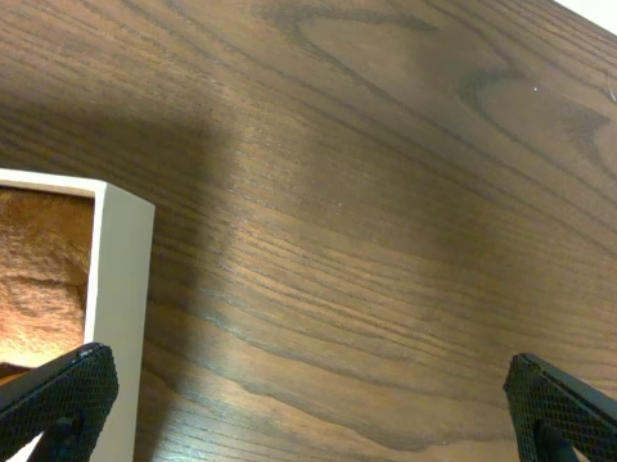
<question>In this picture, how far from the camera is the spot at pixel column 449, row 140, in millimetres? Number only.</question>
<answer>290</answer>
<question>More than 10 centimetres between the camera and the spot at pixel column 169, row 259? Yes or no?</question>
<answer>yes</answer>
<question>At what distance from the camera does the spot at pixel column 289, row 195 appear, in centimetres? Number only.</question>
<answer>26.6</answer>
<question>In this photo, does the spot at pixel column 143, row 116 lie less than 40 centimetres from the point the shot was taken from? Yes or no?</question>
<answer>yes</answer>
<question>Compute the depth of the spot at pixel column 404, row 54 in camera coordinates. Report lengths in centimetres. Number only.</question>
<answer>28.5</answer>
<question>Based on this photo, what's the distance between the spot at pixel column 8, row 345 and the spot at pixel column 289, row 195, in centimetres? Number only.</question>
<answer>16.3</answer>
